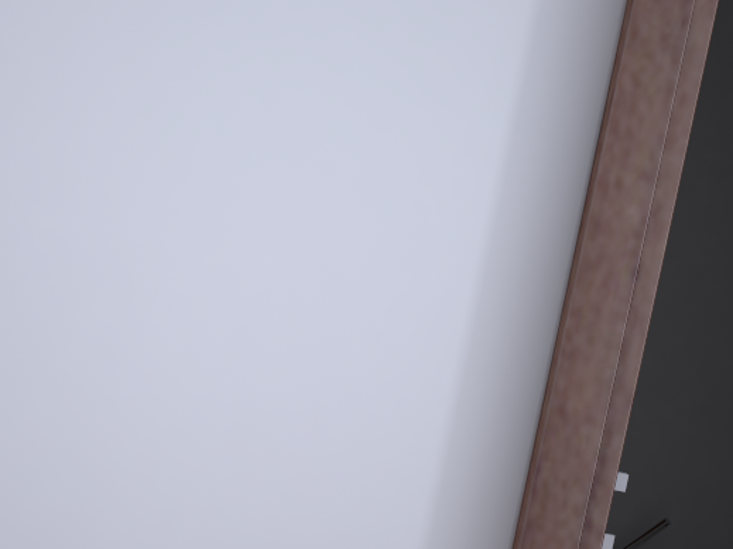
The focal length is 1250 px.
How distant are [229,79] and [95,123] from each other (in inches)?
5.2

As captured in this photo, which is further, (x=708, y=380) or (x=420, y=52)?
(x=708, y=380)

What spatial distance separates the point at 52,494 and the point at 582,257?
1.80ft

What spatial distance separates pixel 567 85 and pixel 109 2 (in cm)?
44

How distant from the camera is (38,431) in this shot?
1178 millimetres

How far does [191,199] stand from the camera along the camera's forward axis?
3.89 ft

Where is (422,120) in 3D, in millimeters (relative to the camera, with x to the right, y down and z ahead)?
(54, -147, 1209)

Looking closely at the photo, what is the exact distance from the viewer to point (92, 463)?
118 cm

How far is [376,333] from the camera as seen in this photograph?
1.21 m

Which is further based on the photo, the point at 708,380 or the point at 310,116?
the point at 708,380

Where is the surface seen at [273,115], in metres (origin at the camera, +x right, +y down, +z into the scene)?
(-0.09, -0.15, 1.19)

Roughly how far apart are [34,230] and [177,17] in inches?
9.5

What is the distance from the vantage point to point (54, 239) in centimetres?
117

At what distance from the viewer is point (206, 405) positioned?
3.92ft

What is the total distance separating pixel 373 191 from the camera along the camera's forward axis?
1.21 m

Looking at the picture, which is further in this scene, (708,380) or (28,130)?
(708,380)

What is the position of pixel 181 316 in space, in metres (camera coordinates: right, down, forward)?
(-0.18, 0.04, 1.19)

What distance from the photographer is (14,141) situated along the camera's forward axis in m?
1.16

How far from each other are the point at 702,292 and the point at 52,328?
10.3 feet

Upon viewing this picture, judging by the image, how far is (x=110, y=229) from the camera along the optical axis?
1.18 meters

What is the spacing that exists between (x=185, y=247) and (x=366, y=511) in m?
0.31
